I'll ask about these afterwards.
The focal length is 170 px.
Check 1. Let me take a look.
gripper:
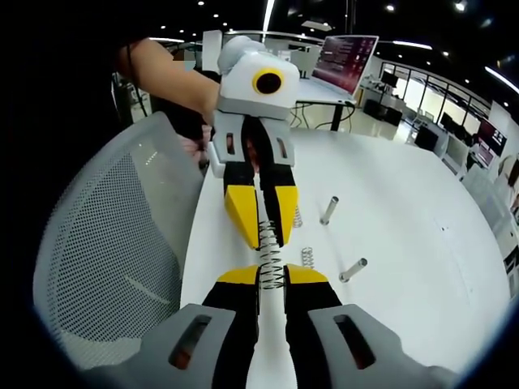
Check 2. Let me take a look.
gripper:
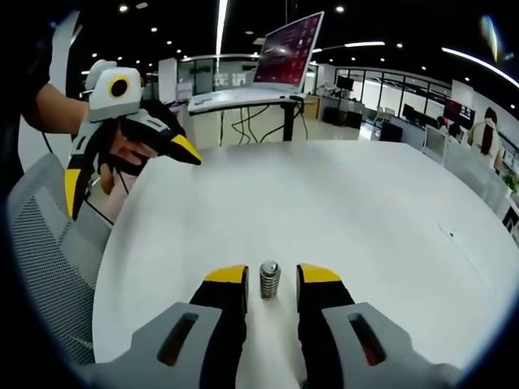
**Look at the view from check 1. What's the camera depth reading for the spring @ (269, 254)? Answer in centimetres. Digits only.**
11.9

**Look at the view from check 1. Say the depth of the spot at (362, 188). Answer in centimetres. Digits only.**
36.2

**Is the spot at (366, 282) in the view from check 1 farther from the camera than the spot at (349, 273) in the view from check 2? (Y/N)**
Y

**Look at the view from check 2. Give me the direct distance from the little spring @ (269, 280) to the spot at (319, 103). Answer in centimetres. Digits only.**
515.0

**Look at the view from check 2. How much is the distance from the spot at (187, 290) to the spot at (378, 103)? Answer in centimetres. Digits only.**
613.1

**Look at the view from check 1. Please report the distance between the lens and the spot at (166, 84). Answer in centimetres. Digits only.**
21.4

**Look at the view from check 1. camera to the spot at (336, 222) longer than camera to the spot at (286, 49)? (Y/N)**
N

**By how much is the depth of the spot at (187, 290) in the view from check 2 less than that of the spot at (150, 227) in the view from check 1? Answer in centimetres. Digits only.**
5.8

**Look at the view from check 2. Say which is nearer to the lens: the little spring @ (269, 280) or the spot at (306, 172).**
little spring @ (269, 280)

